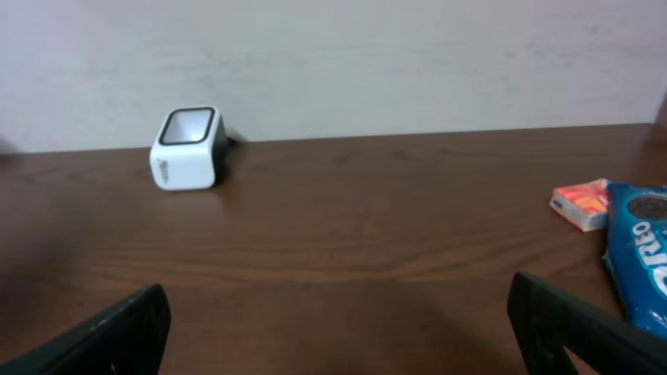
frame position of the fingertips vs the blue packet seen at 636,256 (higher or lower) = Lower
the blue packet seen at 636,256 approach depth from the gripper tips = 15.4 cm
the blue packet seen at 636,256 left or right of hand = Right
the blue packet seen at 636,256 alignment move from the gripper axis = Right: 24.8 cm and down: 9.4 cm
